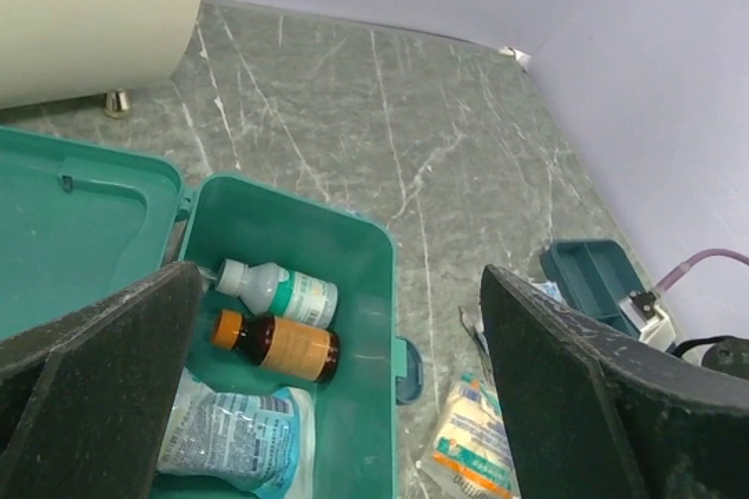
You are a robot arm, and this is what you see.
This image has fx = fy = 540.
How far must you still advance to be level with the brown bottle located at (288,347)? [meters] 0.108 meters
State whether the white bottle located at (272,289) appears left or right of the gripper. Left
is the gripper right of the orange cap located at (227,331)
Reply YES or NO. YES
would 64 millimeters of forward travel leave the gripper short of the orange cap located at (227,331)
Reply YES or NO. YES
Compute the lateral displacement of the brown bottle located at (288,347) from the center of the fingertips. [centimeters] Left by 5.8 centimeters
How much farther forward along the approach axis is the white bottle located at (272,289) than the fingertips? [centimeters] 15.4 centimeters
